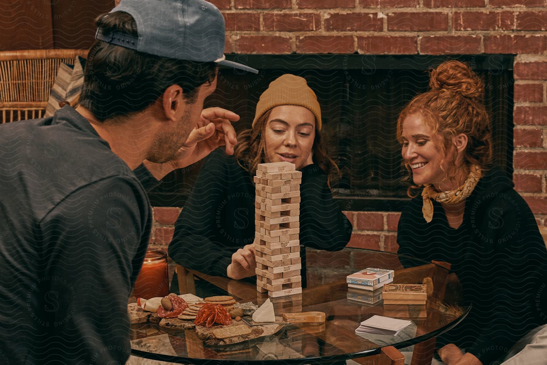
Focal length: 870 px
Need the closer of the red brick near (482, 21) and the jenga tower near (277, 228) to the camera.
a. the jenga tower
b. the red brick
a
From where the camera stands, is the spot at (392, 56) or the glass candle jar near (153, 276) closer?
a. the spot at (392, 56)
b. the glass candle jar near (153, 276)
b
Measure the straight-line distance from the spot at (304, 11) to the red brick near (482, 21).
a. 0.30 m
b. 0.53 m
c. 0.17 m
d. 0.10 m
b
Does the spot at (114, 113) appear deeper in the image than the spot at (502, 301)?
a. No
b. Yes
a
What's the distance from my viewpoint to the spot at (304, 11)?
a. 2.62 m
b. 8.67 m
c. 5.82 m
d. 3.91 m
a
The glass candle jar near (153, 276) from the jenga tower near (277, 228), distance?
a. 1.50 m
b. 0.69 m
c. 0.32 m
c
